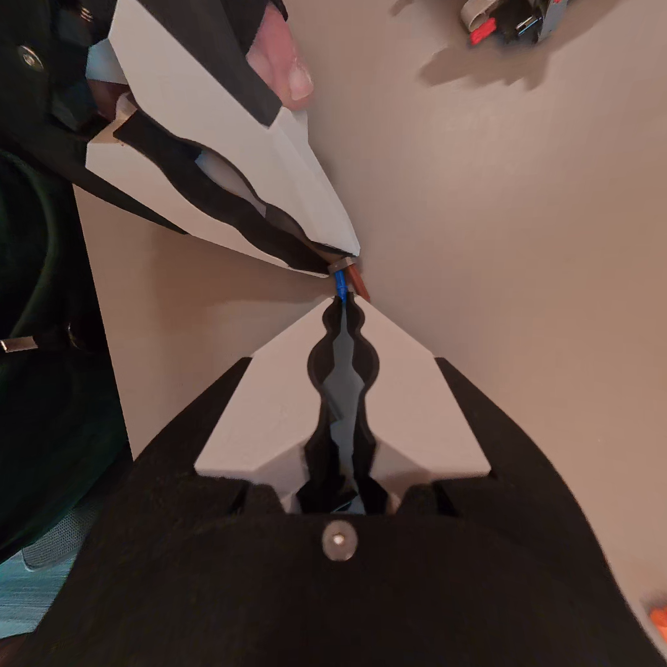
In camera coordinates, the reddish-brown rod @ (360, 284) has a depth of fifteen centimetres.
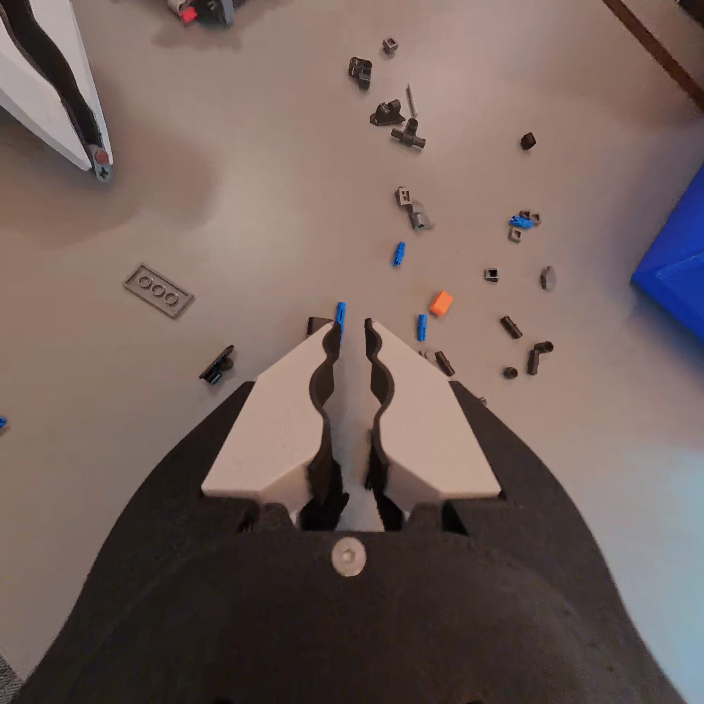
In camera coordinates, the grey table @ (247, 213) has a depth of eighteen centimetres.
